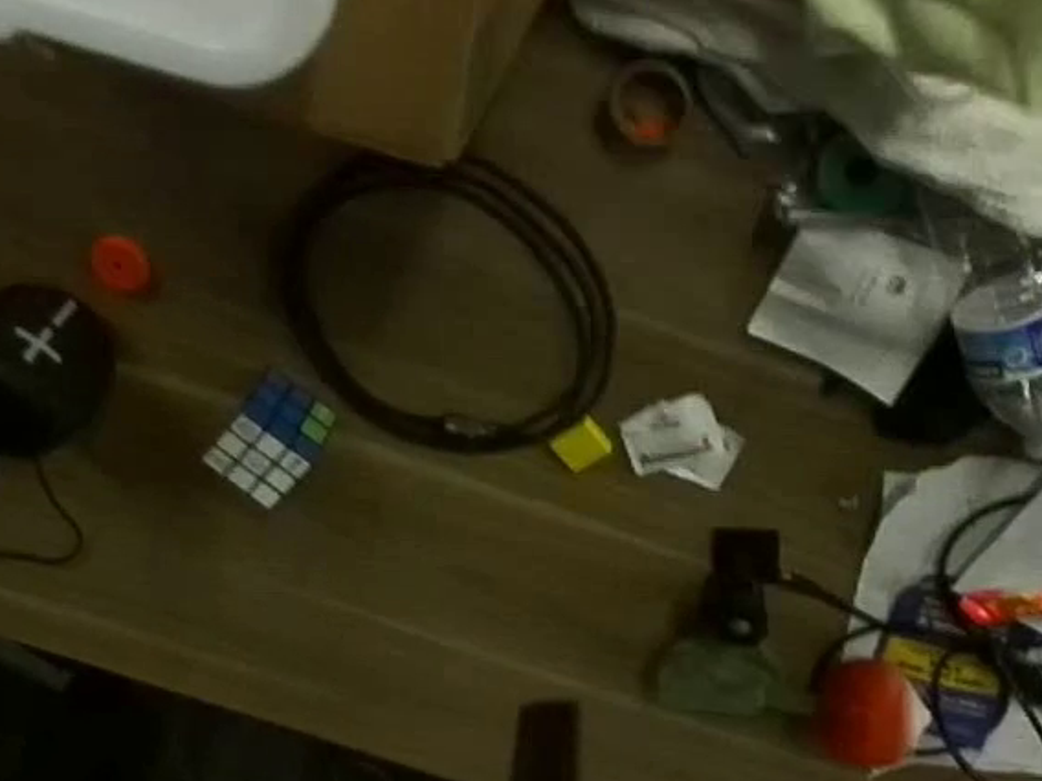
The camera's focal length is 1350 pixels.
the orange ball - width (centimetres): 7.9
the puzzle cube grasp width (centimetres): 8.3
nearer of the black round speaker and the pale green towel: pale green towel
